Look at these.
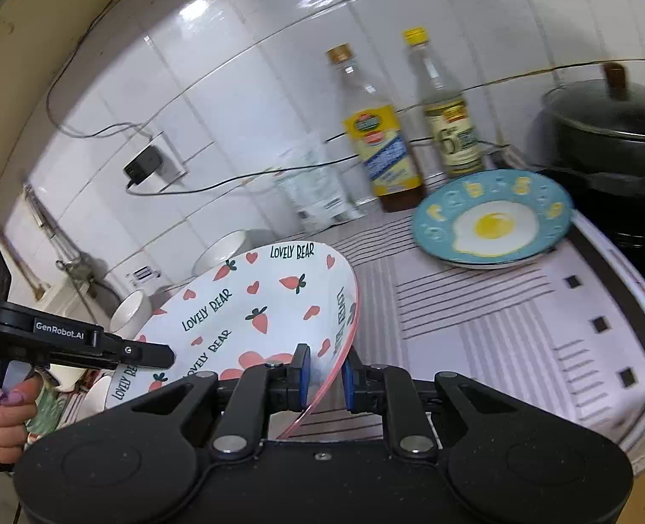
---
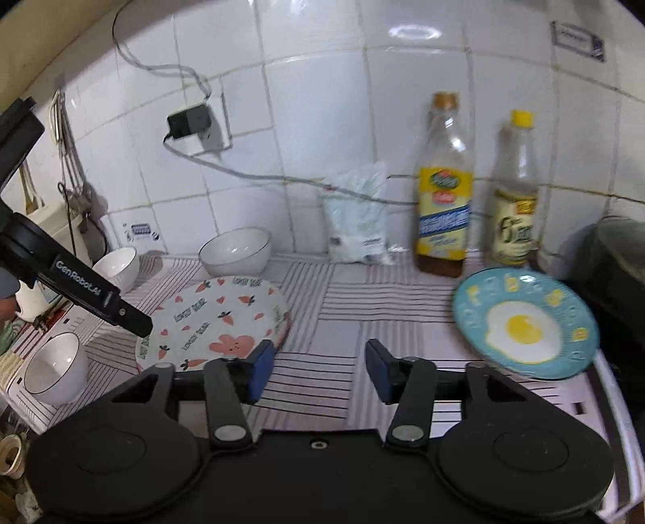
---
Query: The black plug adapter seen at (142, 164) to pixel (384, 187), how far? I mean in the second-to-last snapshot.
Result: ~38.6 centimetres
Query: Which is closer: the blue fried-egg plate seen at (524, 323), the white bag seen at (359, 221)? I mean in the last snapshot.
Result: Looks like the blue fried-egg plate.
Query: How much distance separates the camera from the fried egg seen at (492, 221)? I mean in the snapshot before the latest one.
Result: Looks like 33.5 centimetres.
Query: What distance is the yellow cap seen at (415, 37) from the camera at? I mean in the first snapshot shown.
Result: Roughly 31.5 centimetres.
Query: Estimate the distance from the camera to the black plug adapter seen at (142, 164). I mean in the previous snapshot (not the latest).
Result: Close to 44.0 centimetres.
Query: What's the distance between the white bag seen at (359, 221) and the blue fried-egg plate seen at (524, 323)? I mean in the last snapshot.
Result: Looks like 26.4 centimetres.
